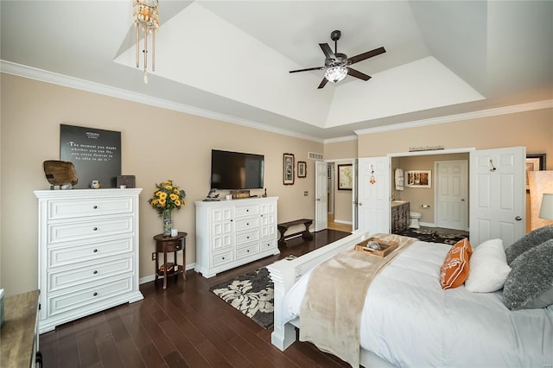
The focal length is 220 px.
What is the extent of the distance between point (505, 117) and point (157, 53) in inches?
217

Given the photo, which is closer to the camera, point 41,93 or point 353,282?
point 353,282

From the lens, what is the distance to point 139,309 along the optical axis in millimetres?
2578

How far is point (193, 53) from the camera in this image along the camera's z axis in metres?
2.70

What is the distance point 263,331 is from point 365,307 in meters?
1.17

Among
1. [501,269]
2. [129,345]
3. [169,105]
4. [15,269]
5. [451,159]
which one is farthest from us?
[451,159]

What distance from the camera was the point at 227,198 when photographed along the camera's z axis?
394cm

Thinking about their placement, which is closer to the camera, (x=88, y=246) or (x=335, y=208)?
(x=88, y=246)

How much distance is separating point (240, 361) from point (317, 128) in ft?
15.1

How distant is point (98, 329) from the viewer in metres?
2.25

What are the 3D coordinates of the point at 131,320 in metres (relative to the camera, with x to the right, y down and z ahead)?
(-1.56, 1.48, 2.38)

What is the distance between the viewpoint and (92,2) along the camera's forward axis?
5.76 ft

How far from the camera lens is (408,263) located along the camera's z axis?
82.0 inches

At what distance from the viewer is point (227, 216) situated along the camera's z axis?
3.72m

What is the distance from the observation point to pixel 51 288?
7.38 ft

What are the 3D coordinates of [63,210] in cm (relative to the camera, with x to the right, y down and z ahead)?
(-223, 28, 231)

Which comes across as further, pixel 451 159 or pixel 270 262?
pixel 451 159

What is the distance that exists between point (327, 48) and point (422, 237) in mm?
5301

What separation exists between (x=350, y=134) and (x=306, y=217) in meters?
2.56

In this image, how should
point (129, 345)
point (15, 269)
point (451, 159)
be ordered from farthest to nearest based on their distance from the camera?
point (451, 159) > point (15, 269) > point (129, 345)

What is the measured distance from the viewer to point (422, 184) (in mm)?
7070

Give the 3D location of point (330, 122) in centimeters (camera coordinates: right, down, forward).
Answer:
(125, -143, 510)

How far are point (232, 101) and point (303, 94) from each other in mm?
1506
